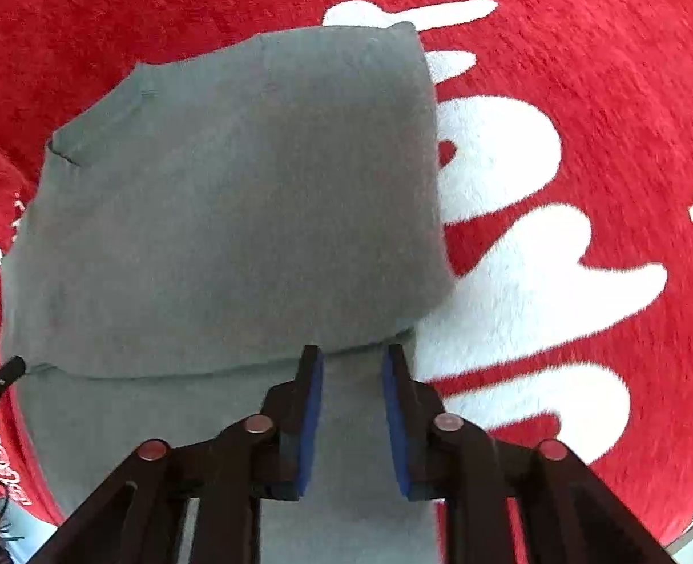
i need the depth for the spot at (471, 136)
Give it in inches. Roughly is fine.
6 inches

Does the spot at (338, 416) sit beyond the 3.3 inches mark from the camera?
yes

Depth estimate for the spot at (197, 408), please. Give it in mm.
154 millimeters

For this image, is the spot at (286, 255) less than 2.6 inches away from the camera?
no

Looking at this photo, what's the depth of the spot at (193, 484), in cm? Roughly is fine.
7 centimeters

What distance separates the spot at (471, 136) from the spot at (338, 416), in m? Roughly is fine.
0.15 meters

